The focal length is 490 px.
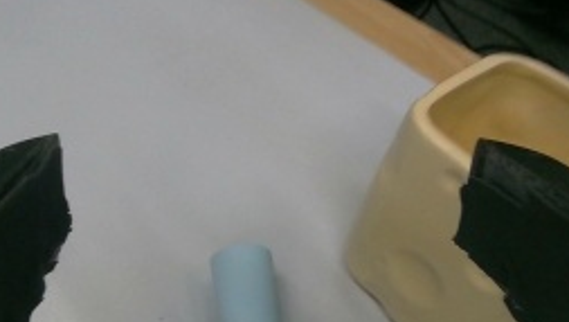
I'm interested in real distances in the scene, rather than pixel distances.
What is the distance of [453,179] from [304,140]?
0.153m

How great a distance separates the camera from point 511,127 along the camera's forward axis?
0.805 feet

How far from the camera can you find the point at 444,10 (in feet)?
5.770

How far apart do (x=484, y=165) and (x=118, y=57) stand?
1.031 ft

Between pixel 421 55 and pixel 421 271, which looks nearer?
pixel 421 271

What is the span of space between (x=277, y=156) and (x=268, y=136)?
18 mm

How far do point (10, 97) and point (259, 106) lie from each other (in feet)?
0.559

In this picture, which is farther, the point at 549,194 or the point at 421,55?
the point at 421,55

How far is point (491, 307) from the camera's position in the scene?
197 mm

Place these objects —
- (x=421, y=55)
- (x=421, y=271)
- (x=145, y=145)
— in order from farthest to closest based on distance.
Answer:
1. (x=421, y=55)
2. (x=145, y=145)
3. (x=421, y=271)

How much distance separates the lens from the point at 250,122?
0.331 meters

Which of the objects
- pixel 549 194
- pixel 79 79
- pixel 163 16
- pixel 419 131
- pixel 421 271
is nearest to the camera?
pixel 549 194

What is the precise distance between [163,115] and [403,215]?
178mm

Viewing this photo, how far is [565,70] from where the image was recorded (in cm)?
161.8

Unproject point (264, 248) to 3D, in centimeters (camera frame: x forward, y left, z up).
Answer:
(23.7, 1.0, -4.2)

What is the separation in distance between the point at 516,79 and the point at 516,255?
0.551 ft

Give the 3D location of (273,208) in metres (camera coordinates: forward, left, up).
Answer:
(0.288, 0.007, -0.027)

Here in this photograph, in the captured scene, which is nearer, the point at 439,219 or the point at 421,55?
the point at 439,219

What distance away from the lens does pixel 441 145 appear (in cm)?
18.2

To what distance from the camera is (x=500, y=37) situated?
169.4 centimetres

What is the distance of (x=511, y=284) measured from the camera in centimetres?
8.6

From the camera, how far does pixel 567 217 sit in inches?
2.94

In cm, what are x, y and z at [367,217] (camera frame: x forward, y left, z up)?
(23.2, -3.7, -2.5)
